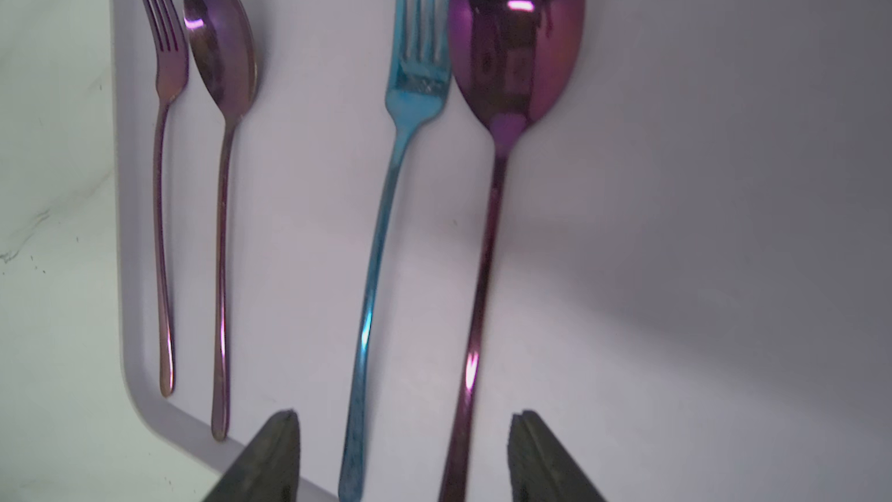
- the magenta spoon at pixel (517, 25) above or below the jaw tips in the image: Above.
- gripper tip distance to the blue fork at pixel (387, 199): 7.7 cm.
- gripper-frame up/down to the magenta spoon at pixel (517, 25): 8.3 cm up.
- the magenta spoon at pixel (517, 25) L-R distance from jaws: 2.9 cm right.
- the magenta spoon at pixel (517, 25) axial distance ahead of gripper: 5.5 cm.
